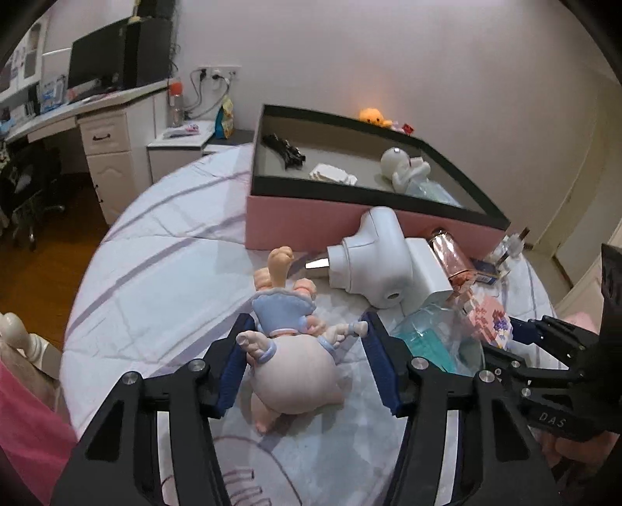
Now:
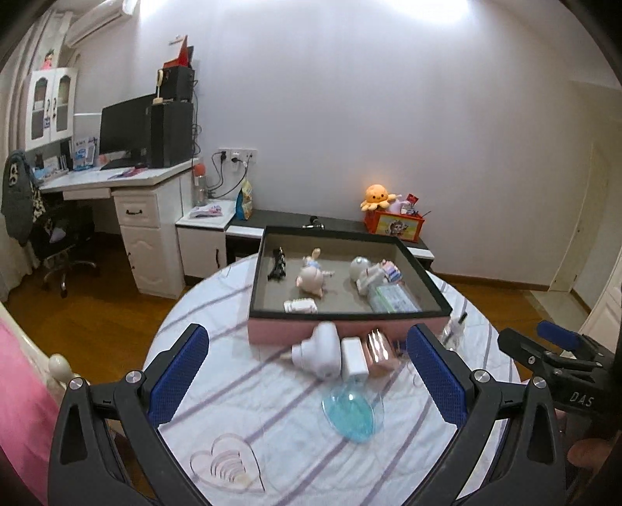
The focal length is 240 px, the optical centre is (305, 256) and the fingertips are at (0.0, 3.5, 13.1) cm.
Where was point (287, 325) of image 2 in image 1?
[319, 209]
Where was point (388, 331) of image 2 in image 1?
[454, 235]
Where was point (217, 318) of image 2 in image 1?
[191, 213]
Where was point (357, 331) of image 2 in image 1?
[419, 229]
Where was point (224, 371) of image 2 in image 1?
[206, 297]
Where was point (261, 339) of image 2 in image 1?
[268, 240]
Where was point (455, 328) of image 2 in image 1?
[513, 246]
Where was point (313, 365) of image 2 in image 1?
[371, 278]
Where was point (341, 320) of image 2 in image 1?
[397, 209]
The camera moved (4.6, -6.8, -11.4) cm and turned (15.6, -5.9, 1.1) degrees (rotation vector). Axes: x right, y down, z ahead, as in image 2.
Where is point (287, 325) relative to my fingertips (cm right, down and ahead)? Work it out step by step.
Same point in image 1: (319, 209)
Lens distortion: small
Corrected for the turn = (319, 209) rotated by (-15.6, 5.9, -1.1) degrees = (343, 274)
Parallax in x = 343 - 287 = 56 px
Pixels from centre = 343 - 305 = 38 px
Depth = (focal length * move right - pixels from centre * move ahead) / parallax = (240 * 4.6 - 38 * (-11.4)) / 56 = (1104 - (-433.2)) / 56 = 1537.2 / 56 = 27.4 cm
Right of the camera ~ -2.0 cm
Down from the camera ~ 8.1 cm
Offset = (right, down, depth) - fingertips = (-2.0, 8.1, 27.4) - (0.0, 3.5, 13.1) = (-2.0, 4.6, 14.3) cm
Between the fingers? no
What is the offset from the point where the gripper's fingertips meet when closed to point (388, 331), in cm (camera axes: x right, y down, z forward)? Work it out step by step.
Same point in image 1: (454, 235)
Lens distortion: too large to triangulate
Depth by eye ~ 29.1 cm
Right of the camera ~ 10.9 cm
Down from the camera ~ 9.9 cm
Offset = (right, down, depth) - fingertips = (10.9, 9.9, 29.1) - (0.0, 3.5, 13.1) = (10.9, 6.4, 16.0) cm
Between the fingers? no
